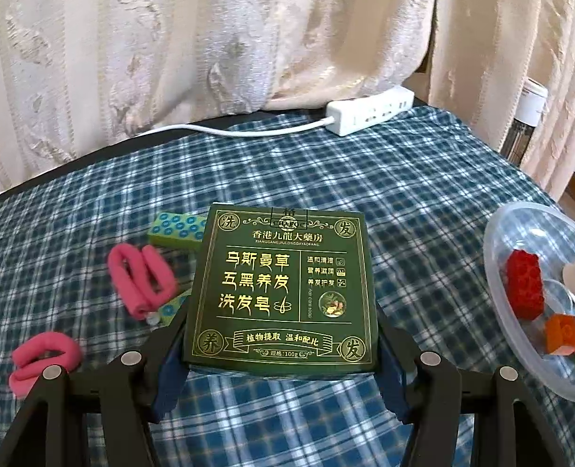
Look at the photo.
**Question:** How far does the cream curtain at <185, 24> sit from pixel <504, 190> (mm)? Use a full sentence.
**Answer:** The direct distance between pixel <504, 190> and the cream curtain at <185, 24> works out to 462 mm.

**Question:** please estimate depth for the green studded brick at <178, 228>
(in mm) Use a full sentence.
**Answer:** The z-distance from the camera to the green studded brick at <178, 228> is 246 mm.

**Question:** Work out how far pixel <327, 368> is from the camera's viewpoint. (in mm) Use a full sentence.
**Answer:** Along the camera's viewing axis, pixel <327, 368> is 84 mm out.

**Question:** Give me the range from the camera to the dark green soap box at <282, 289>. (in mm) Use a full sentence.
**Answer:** In camera coordinates, the dark green soap box at <282, 289> has a depth of 98 mm.

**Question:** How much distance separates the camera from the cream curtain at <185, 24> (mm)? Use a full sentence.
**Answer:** The distance from the camera to the cream curtain at <185, 24> is 272 mm.

